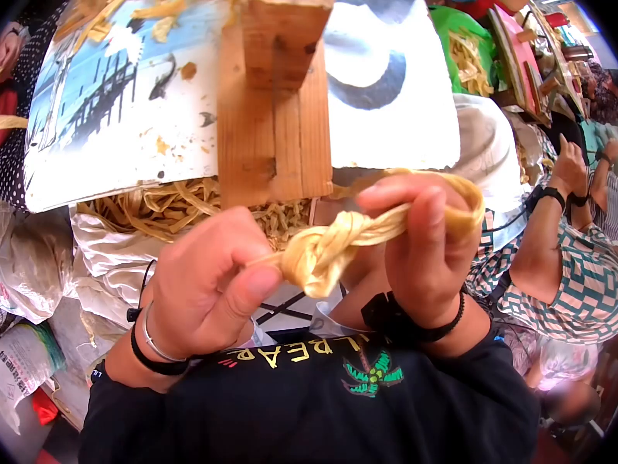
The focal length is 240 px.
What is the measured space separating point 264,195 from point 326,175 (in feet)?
0.162

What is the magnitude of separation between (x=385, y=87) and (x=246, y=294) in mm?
235

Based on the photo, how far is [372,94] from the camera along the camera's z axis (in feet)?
0.675

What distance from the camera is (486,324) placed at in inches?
8.87

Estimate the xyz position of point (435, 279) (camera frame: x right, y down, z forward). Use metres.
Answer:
(0.075, 0.028, 0.124)

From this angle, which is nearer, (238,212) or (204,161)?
(238,212)

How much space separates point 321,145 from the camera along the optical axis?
17.3cm

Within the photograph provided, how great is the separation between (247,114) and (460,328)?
10.87 inches

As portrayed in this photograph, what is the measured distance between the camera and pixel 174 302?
102mm

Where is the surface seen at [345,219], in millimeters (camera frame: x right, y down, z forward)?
(17, -6, 110)

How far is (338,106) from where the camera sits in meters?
0.205

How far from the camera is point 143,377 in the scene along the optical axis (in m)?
0.159

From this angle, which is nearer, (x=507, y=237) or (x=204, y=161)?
(x=204, y=161)

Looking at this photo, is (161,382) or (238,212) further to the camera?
(161,382)

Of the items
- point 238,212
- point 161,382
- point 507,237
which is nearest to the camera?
point 238,212

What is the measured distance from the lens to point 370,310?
0.224 meters

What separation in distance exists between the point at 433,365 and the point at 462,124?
0.374 metres

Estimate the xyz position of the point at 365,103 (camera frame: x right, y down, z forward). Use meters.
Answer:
(0.057, -0.128, 0.207)

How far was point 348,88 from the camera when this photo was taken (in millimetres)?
201

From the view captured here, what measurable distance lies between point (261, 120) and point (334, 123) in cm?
7.7

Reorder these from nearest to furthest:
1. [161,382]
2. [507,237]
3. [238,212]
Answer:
[238,212], [161,382], [507,237]

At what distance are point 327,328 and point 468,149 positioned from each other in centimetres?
40.3

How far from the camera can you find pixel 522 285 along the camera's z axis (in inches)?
11.64
